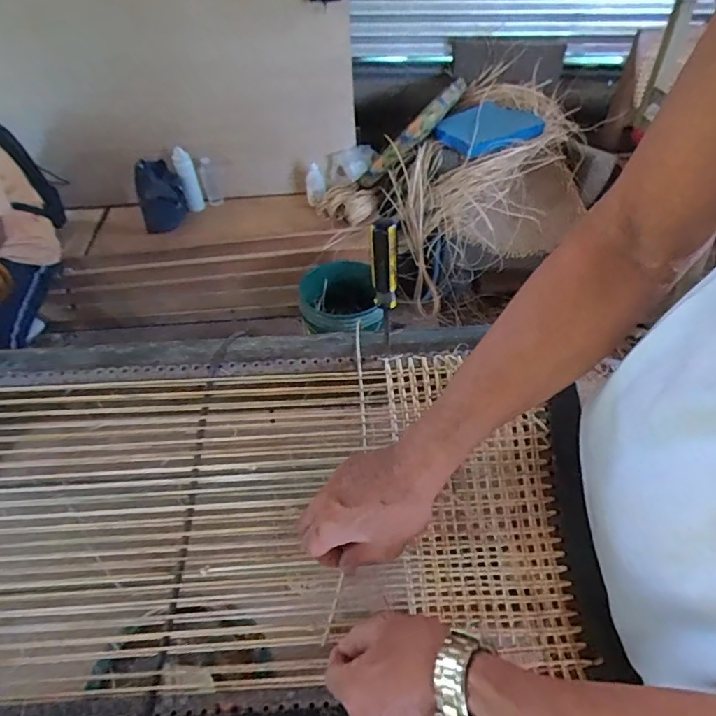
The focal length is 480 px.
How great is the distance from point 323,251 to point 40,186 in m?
1.033

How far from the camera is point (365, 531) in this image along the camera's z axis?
370 mm

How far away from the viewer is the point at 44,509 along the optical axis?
1.517ft

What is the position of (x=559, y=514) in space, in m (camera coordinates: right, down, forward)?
(0.196, 0.153, 0.462)

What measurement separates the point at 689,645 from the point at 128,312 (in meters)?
1.887

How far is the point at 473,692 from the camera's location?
29.6cm

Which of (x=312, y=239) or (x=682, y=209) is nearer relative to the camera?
(x=682, y=209)

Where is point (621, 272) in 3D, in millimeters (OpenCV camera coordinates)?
(182, -59, 329)

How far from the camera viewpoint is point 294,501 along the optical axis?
461 millimetres

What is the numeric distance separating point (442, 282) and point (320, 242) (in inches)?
17.77

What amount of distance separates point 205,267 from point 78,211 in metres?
0.581

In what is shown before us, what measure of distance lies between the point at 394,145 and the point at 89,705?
155.7 cm

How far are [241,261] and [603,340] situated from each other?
1.532 meters

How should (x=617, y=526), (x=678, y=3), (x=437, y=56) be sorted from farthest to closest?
(x=437, y=56), (x=678, y=3), (x=617, y=526)

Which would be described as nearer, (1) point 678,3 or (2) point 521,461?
(2) point 521,461

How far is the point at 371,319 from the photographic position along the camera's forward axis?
1419 millimetres

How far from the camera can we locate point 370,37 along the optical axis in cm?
162.2

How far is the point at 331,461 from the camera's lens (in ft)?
1.541

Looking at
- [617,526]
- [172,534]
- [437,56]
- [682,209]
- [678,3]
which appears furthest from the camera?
[437,56]

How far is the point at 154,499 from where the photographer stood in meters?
0.463

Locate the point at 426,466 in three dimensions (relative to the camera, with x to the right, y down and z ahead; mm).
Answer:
(51, 82, 358)

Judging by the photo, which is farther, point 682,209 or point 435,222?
point 435,222

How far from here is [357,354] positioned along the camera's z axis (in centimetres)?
50.0
